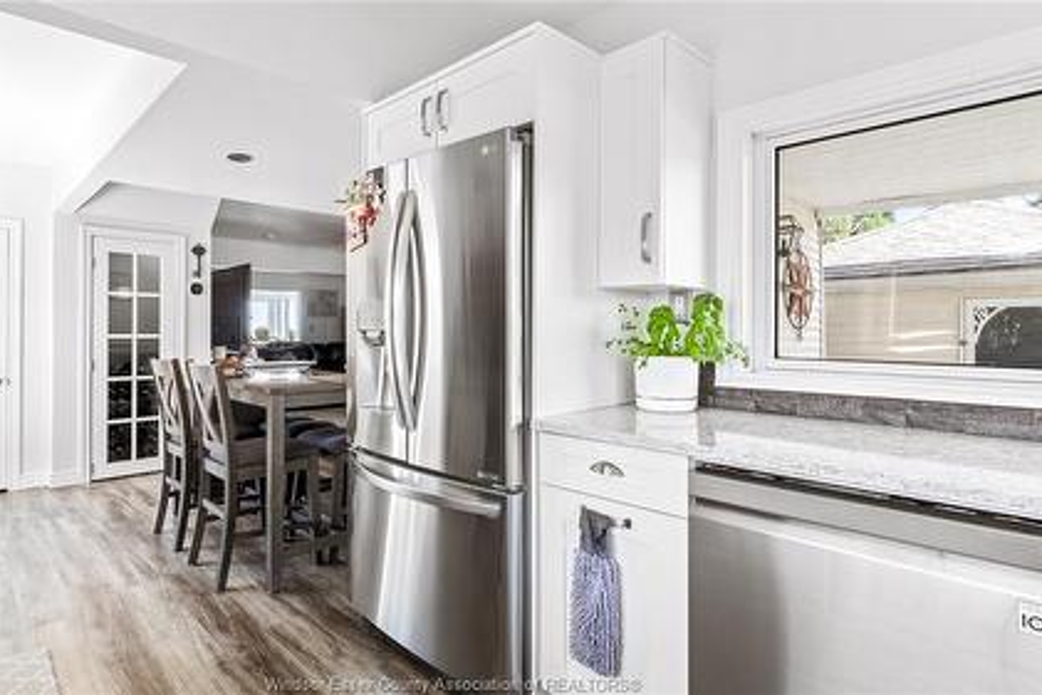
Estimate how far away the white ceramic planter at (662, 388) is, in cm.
197.0
